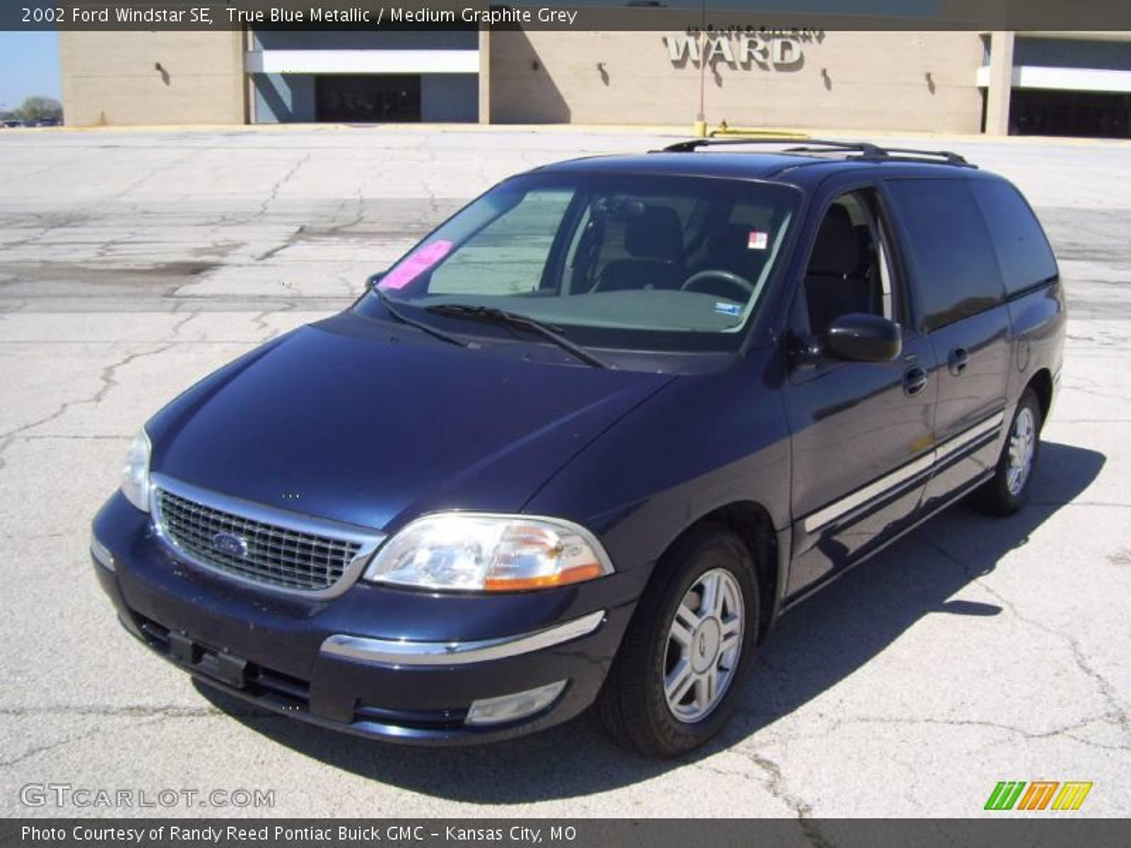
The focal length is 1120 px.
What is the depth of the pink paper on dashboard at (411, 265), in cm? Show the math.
Opposite edges: (380, 288), (450, 241)
True size ≈ 35.4 cm
Apparent size = sqrt((450 - 380)^2 + (288 - 241)^2) = 84 px
Depth = focal length * true size / apparent size = 1120 * 35.4 / 84 = 472.0 cm
